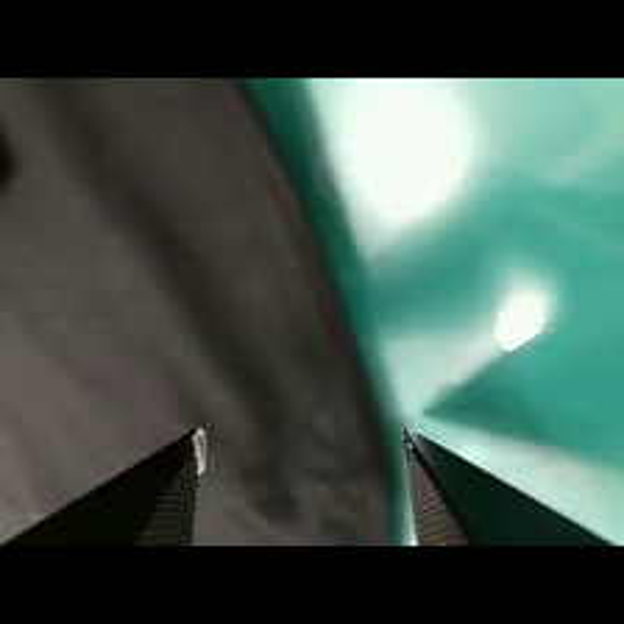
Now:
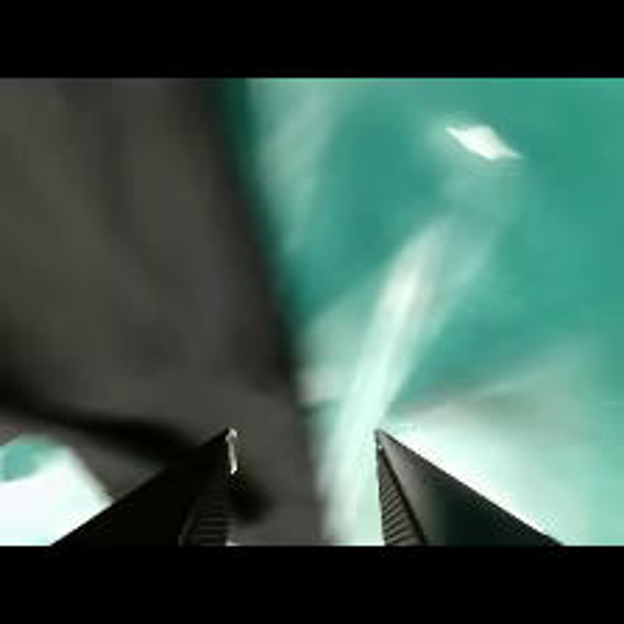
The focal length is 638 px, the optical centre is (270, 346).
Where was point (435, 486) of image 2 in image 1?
on the gripper
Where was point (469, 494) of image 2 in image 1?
on the gripper
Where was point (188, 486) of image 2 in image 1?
on the gripper
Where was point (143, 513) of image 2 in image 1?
on the gripper
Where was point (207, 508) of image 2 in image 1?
on the gripper
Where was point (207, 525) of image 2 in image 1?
on the gripper
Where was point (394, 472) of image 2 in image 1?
on the gripper
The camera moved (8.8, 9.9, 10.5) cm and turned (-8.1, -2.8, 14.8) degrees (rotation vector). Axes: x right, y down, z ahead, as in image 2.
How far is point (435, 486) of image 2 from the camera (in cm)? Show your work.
Match in image 1: it moves with the camera, so can't triangulate
Depth by eye ≈ 15.2 cm
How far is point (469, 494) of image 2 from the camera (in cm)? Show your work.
Match in image 1: it moves with the camera, so can't triangulate
Depth by eye ≈ 14.7 cm
